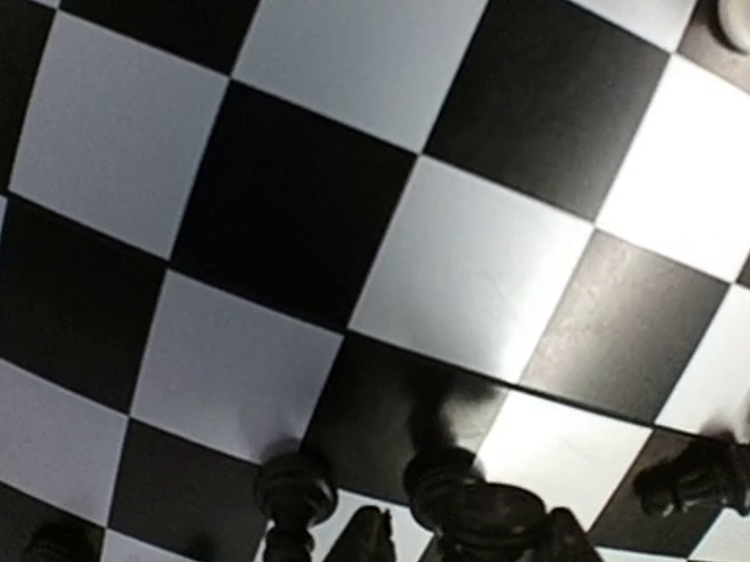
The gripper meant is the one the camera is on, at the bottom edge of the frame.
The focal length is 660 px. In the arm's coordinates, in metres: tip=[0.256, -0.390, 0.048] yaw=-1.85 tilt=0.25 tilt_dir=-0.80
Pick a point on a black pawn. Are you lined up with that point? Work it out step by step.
Black pawn: at (293, 490)
Spot straight below the gripper: (464, 538)
Error right in the image ≈ -0.028 m
Error up in the image ≈ -0.002 m
Image right, in the arm's axes = (cos(yaw), sin(yaw)) = (cos(-1.85), sin(-1.85)) = (-0.276, -0.961)
Image up, in the arm's axes = (-sin(yaw), cos(yaw)) = (0.961, -0.276)
Move = error right × image right + error up × image up = -0.028 × (-0.276, -0.961) + (-0.002) × (0.961, -0.276) = (0.006, 0.027) m
Goal = tip + move = (0.256, -0.390) + (0.006, 0.027) = (0.262, -0.363) m
Distance to move = √(0.006² + 0.027²) = 0.028 m
Lined up (within 0.02 m)? 0.028 ≥ 0.02, so no
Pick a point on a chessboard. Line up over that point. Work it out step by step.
Chessboard: at (264, 139)
Spot straight below the gripper: (464, 538)
Error right in the image ≈ -0.028 m
Error up in the image ≈ 0.059 m
Image right, in the arm's axes = (cos(yaw), sin(yaw)) = (cos(-1.85), sin(-1.85)) = (-0.276, -0.961)
Image up, in the arm's axes = (-sin(yaw), cos(yaw)) = (0.961, -0.276)
Move = error right × image right + error up × image up = -0.028 × (-0.276, -0.961) + 0.059 × (0.961, -0.276) = (0.064, 0.011) m
Goal = tip + move = (0.256, -0.390) + (0.064, 0.011) = (0.320, -0.379) m
Distance to move = √(0.064² + 0.011²) = 0.065 m
Already lined up (within 0.02 m)? 0.065 ≥ 0.02, so no
